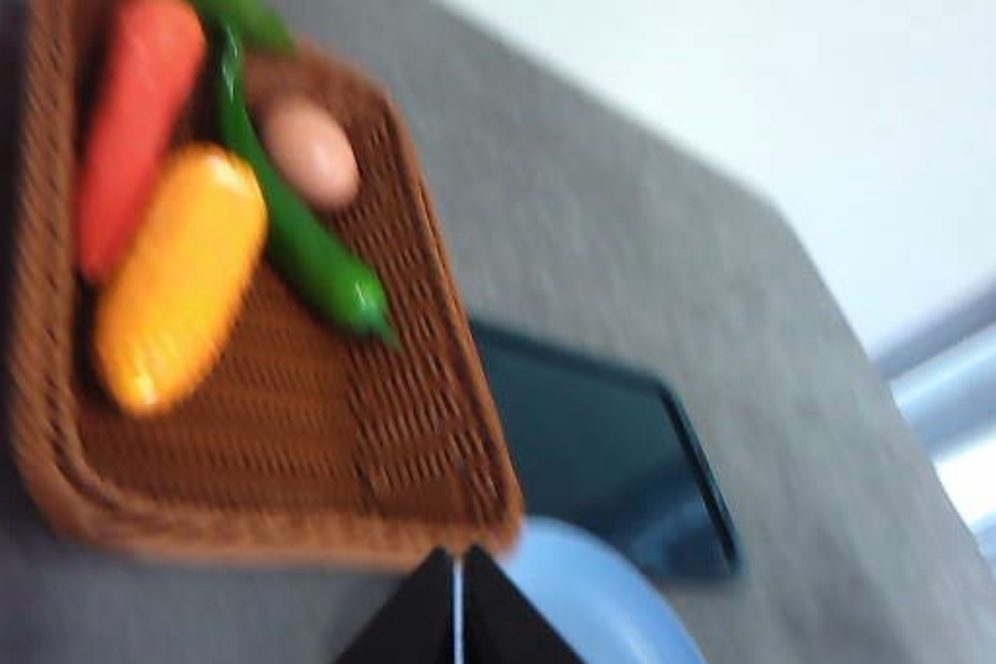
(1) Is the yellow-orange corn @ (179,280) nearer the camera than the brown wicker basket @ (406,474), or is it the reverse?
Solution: the yellow-orange corn
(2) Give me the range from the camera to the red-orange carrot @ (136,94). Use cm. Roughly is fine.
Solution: around 37 cm
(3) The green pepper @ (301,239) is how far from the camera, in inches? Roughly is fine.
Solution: around 16 in
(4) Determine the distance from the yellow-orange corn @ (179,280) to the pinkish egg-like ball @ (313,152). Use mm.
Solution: around 151 mm
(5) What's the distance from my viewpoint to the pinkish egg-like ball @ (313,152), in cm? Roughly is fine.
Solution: around 45 cm
